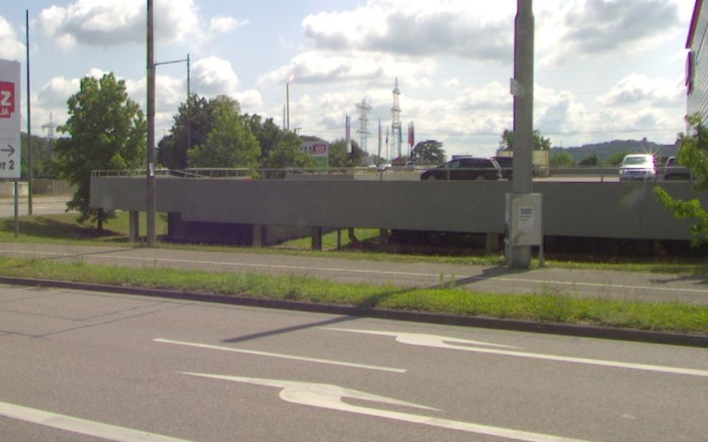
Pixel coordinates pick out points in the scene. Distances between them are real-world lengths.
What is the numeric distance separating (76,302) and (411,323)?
4772mm

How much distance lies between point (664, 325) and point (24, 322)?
23.9 feet

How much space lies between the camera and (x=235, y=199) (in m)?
22.3

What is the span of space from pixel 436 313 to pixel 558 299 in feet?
4.69

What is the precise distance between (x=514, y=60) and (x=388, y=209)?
763 centimetres

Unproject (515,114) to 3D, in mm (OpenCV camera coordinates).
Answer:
(2765, -1808, 13823)

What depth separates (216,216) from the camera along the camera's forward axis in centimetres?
2257

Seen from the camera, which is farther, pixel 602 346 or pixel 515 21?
pixel 515 21

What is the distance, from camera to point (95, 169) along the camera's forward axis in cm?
3764

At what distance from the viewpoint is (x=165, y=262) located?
14730mm

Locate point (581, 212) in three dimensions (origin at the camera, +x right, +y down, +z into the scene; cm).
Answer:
(528, -22, 1910)

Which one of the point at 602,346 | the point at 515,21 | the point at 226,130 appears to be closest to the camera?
the point at 602,346

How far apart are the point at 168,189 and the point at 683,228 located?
687 inches

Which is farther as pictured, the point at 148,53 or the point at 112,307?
the point at 148,53

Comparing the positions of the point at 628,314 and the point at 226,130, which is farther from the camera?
the point at 226,130

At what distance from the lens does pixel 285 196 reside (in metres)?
21.7

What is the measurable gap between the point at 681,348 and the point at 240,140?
4413 cm

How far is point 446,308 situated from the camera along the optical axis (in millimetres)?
9823

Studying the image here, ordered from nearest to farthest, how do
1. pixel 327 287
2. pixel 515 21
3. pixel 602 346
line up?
pixel 602 346, pixel 327 287, pixel 515 21

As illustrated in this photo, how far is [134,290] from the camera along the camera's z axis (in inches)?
453

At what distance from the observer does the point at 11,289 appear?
1163 centimetres

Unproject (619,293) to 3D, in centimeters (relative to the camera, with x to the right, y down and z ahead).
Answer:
(363, 95, 1134)

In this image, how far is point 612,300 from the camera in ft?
33.3
